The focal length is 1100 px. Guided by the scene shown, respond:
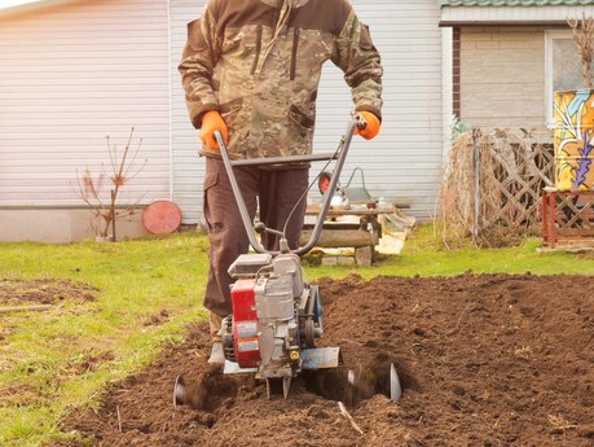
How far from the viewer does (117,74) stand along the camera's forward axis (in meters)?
16.9

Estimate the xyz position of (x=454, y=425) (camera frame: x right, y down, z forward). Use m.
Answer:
(0.61, 0.79, 4.34)

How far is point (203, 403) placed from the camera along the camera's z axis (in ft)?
16.1

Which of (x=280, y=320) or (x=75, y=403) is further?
(x=75, y=403)

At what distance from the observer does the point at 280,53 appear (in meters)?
5.17

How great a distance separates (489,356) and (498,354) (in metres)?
0.09

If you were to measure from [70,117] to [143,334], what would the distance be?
10235mm

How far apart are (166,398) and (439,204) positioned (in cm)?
959

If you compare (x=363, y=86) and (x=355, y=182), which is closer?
(x=363, y=86)

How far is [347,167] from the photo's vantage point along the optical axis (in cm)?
1730

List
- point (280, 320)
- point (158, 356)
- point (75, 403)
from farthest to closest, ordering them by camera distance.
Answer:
point (158, 356) > point (75, 403) > point (280, 320)

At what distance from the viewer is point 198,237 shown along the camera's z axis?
15858 mm

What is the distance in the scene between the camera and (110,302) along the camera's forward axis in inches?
362

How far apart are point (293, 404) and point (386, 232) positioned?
35.0 ft

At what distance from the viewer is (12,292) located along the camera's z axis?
31.7 feet

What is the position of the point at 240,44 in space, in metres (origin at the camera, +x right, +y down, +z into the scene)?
(-0.27, -0.84, 5.18)

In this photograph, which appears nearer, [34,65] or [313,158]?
[313,158]

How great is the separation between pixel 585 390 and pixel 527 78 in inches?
438

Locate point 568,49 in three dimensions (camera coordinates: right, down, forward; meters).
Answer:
(3.87, -2.47, 15.79)

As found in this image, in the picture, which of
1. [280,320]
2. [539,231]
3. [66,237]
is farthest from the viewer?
[66,237]

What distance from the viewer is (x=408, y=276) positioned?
10066mm

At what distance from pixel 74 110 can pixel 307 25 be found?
1233 centimetres

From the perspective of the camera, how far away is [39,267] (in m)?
12.5
